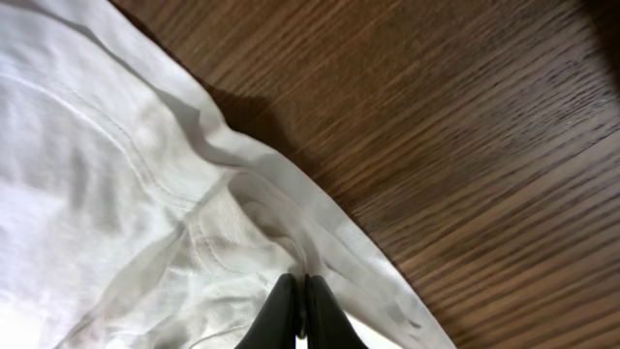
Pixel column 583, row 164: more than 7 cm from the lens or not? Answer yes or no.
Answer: Yes.
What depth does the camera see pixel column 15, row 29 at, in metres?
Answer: 0.097 m.
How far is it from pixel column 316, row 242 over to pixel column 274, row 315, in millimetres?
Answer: 45 mm.
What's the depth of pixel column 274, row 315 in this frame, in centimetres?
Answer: 6.7 cm.
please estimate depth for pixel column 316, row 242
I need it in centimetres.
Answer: 11.1 cm.
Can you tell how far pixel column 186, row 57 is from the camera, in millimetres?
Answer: 95 mm.
